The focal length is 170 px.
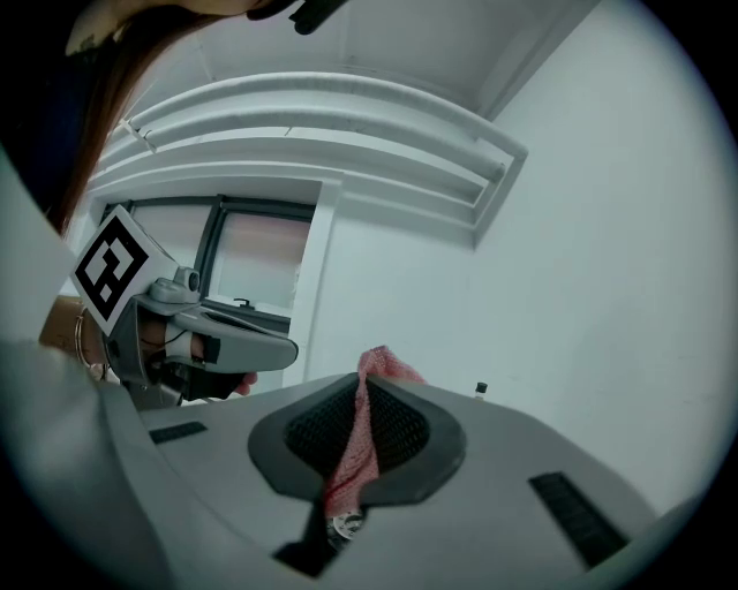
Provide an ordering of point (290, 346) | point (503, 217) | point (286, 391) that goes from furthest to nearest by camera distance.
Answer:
point (503, 217) → point (290, 346) → point (286, 391)

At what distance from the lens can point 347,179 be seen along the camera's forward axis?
101.1 centimetres

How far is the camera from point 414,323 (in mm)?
985

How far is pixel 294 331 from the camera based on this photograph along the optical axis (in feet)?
2.84

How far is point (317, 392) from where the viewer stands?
0.08m

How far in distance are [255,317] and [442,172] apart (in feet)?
5.34

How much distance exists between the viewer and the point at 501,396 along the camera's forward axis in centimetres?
63.7

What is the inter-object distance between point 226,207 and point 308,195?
72.1 centimetres

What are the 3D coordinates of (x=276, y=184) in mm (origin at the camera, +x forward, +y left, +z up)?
(976, 593, 696)

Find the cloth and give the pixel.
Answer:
(360,429)

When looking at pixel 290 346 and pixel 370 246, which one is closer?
pixel 290 346

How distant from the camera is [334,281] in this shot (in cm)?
95.3

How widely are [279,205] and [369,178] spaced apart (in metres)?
0.69

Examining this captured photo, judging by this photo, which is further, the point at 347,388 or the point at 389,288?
the point at 389,288

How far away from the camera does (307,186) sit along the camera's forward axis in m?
0.98

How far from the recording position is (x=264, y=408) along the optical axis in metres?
0.06

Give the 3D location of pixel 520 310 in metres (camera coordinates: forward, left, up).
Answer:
(0.654, -0.724, -0.097)

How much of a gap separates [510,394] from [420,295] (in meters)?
0.70
